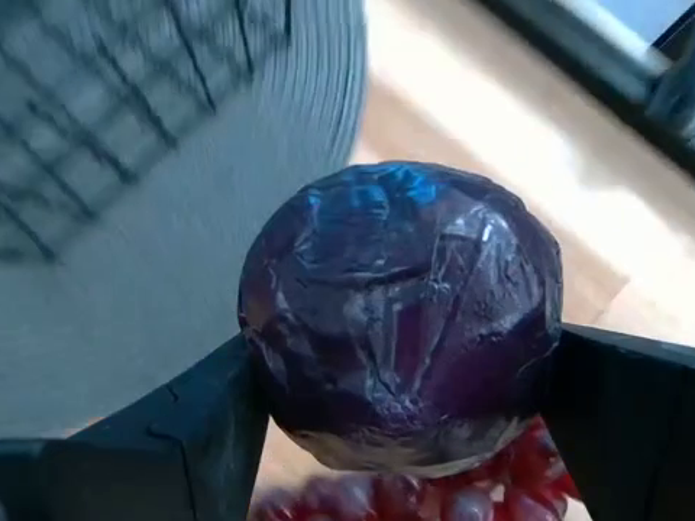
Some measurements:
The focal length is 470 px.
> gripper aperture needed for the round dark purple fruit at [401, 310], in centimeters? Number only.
6.0
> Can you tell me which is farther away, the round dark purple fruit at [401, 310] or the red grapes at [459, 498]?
red grapes
